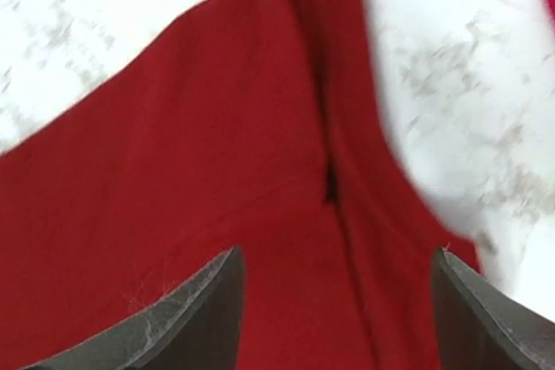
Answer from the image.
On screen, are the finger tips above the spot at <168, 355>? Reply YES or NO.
YES

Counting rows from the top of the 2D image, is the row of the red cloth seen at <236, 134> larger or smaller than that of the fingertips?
smaller

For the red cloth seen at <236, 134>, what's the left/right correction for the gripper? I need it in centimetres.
5.0 cm left

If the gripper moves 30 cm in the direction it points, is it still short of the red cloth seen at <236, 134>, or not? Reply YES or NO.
NO

